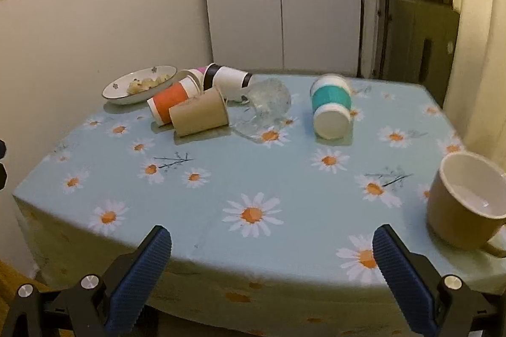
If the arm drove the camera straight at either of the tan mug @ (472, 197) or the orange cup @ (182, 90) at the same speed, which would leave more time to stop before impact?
The orange cup.
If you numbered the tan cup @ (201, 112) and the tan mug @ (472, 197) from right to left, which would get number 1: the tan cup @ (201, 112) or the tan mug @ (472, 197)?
The tan mug.
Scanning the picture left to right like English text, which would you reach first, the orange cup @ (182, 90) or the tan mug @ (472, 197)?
The orange cup.
